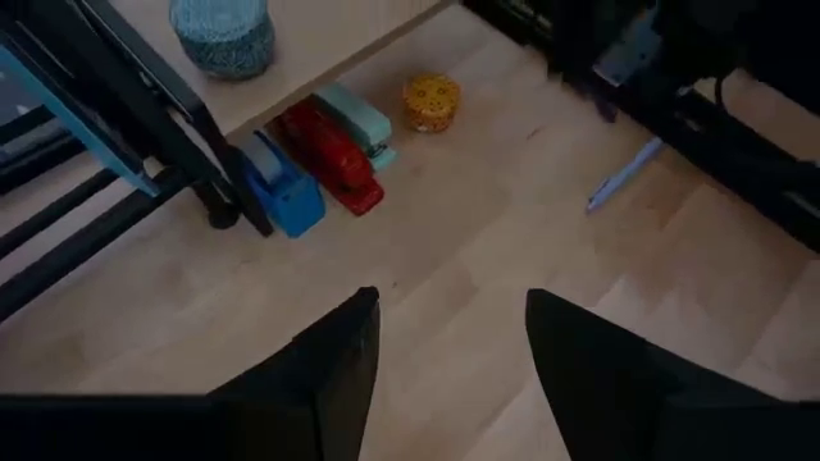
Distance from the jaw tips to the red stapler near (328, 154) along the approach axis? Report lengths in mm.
approx. 296 mm
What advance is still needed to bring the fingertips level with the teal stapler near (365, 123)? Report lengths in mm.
approx. 329 mm
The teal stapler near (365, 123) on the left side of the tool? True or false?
true
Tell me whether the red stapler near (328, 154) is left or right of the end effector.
left
